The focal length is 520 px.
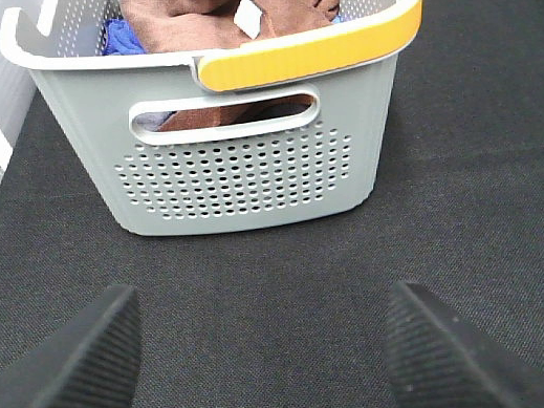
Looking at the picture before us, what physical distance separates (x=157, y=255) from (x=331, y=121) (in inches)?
7.37

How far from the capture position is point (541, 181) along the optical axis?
452 millimetres

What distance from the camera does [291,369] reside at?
1.202 feet

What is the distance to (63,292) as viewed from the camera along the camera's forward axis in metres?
0.415

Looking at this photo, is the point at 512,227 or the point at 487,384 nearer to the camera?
the point at 487,384

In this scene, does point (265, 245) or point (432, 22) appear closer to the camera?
point (265, 245)

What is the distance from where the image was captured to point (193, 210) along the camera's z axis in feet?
1.331

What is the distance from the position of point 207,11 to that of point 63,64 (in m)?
0.248

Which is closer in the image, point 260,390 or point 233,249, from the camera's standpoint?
point 260,390

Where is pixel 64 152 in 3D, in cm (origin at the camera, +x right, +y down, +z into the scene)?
(-20.7, -5.1, 51.4)

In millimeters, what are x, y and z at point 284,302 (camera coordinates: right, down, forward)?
(10, 75, 398)

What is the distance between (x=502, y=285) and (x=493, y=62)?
27.1 centimetres

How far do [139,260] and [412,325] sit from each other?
1.157 feet

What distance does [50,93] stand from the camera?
31.5 centimetres

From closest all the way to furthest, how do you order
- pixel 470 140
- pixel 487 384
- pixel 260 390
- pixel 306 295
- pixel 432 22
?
pixel 487 384, pixel 260 390, pixel 306 295, pixel 470 140, pixel 432 22

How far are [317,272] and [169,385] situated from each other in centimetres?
13.7

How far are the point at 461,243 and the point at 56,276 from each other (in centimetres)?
32.9

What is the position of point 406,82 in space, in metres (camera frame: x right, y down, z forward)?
(0.141, -0.128, 0.545)

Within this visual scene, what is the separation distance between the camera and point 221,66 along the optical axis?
0.943 feet

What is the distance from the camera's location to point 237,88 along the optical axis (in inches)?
11.82

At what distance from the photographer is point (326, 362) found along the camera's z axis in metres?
0.368

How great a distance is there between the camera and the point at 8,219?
46.4 centimetres

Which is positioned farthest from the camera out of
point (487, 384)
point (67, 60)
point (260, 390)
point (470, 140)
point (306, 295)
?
point (470, 140)
